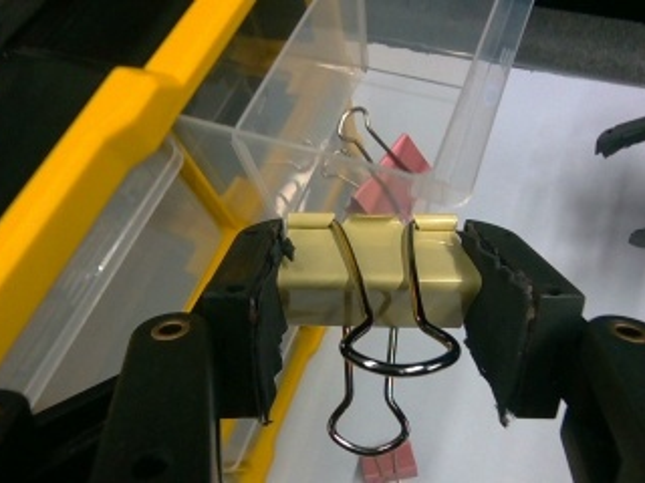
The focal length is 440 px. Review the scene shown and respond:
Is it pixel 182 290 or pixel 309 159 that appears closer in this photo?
pixel 309 159

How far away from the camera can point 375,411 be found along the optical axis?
37.3 centimetres

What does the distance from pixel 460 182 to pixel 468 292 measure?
5.0 cm

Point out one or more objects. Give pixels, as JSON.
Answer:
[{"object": "yellow binder clip", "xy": [373, 272]}]

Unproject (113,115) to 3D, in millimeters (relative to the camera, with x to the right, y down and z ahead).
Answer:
(-61, -37, 129)

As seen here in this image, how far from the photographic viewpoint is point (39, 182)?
0.121 metres

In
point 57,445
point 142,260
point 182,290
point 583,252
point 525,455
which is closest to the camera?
point 57,445

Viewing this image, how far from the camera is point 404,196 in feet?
0.460

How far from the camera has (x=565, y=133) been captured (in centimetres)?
46.3

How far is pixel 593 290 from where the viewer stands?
388mm

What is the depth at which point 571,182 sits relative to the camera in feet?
1.437

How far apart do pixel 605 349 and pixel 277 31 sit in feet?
0.794

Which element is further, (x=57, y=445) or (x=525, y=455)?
(x=525, y=455)

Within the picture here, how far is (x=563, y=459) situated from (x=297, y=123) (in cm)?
33.1

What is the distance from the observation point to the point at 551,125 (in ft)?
1.541

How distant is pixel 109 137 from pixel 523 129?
455mm

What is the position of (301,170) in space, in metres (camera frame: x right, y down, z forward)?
(-0.007, -0.025, 0.151)

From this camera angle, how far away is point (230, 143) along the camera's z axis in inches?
5.92
